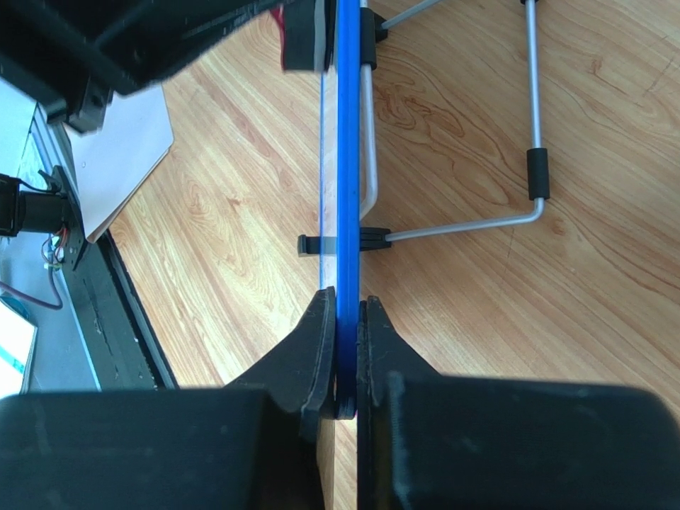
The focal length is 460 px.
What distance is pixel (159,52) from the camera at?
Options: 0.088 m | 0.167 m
0.167 m

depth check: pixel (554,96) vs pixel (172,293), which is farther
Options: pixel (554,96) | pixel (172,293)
pixel (172,293)

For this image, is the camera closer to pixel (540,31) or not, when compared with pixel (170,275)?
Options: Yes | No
Yes

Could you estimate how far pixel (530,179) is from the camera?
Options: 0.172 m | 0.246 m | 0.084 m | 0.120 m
0.246 m

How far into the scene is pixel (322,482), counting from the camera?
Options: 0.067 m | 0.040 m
0.067 m

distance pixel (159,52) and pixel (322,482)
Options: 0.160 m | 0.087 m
0.160 m

